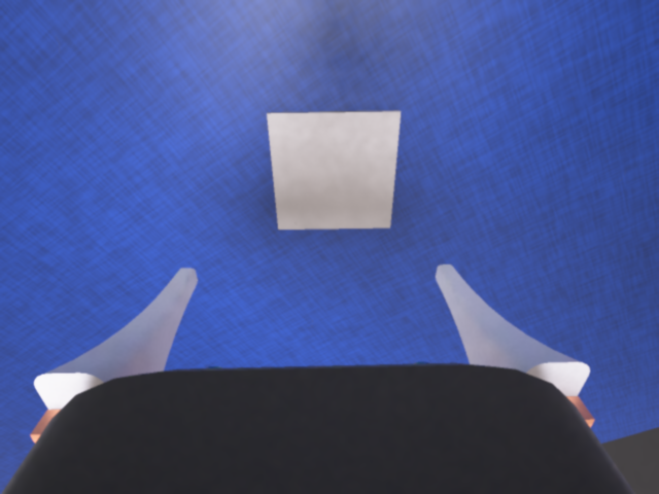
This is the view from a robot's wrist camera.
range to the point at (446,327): 0.266 metres
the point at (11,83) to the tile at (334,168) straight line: 0.159 metres
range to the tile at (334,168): 0.196 metres
